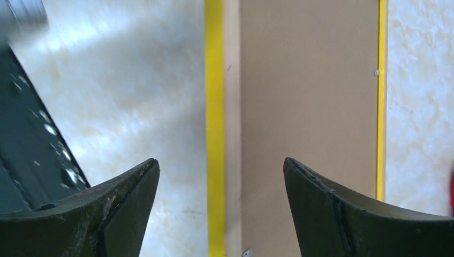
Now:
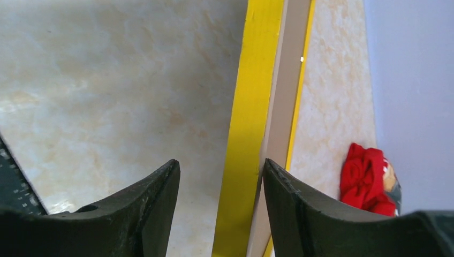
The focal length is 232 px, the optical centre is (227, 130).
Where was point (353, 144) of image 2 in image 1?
out of view
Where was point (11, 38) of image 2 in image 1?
[81, 84]
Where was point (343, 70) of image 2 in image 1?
[436, 52]
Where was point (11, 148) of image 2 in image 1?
[86, 174]
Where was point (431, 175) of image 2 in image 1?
out of view
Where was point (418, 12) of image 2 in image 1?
out of view
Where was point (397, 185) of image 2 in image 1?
out of view
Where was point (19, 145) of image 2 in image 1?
[91, 171]
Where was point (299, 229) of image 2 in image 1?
on the gripper
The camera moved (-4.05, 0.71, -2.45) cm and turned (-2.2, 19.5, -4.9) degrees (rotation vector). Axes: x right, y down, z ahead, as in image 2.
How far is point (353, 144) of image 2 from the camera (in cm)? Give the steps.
Same point in image 1: out of view, so can't triangulate
Estimated depth ≈ 57.3 cm
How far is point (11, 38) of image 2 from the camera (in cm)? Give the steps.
Same point in image 1: (81, 84)
Lens distortion: small
With the camera's turn undone = (81, 84) rotated by (2.2, -19.5, 4.9) degrees = (-62, 35)
Shift in x = -62 - 11 = -73 px
Pixels from centre = -62 - 227 = -289 px
Depth = (focal length · move right - pixels from centre · move ahead) / shift = (232 · (-4.05) - (-289) · (-2.45)) / (-73) = (-939.6 - 708.05) / (-73) = -1647.65 / (-73) = 22.6 cm
